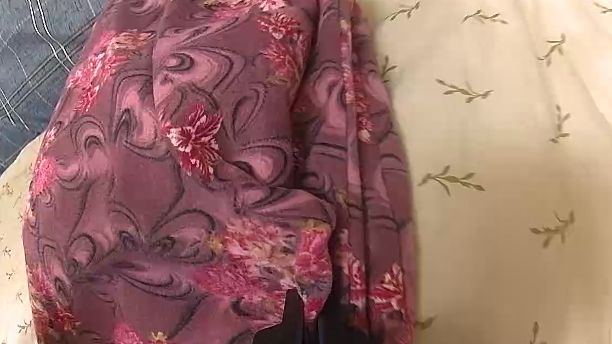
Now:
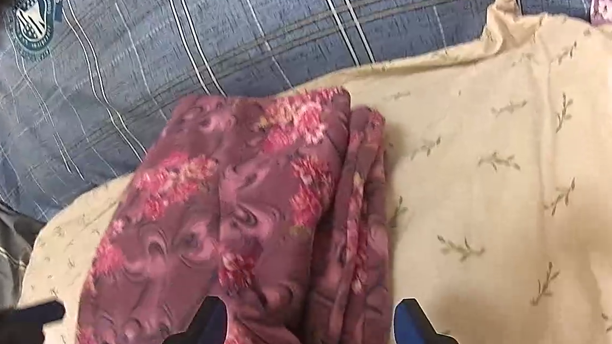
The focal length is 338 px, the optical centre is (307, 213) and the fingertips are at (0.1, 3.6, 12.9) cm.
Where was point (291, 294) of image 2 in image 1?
[285, 154]
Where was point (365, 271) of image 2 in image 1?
[369, 120]
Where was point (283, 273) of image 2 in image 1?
[268, 132]
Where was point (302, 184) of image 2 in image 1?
[273, 39]
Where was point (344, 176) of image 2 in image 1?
[324, 25]
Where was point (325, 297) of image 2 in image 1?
[333, 146]
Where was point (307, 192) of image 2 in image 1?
[280, 47]
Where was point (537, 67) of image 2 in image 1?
out of view
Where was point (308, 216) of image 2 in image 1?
[284, 70]
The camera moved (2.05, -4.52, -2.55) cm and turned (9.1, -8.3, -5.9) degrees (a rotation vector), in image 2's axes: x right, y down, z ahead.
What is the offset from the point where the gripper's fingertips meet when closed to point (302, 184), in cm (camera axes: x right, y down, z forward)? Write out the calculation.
In image 1: (273, 39)
Lens distortion: too large to triangulate
Estimated depth: about 17.6 cm
Right of the camera = (x - centre x) * depth / focal length = (302 - 307) * 17.6 / 338 = -0.3 cm
Down from the camera = (y - centre y) * depth / focal length = (184 - 213) * 17.6 / 338 = -1.5 cm
From the fingertips = (right, down, depth) - fingertips = (-0.3, -1.5, 17.6) - (0.1, 3.6, 12.9) = (-0.4, -5.1, 4.7) cm
Would the fingertips close on that exact spot? no
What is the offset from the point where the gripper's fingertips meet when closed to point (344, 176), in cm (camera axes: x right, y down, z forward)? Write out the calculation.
In image 1: (324, 25)
Lens distortion: too large to triangulate
Estimated depth: about 18.8 cm
Right of the camera = (x - centre x) * depth / focal length = (344 - 307) * 18.8 / 338 = 2.1 cm
Down from the camera = (y - centre y) * depth / focal length = (176 - 213) * 18.8 / 338 = -2.1 cm
From the fingertips = (right, down, depth) - fingertips = (2.1, -2.1, 18.8) - (0.1, 3.6, 12.9) = (2.0, -5.7, 5.9) cm
Would the fingertips close on that exact spot? no
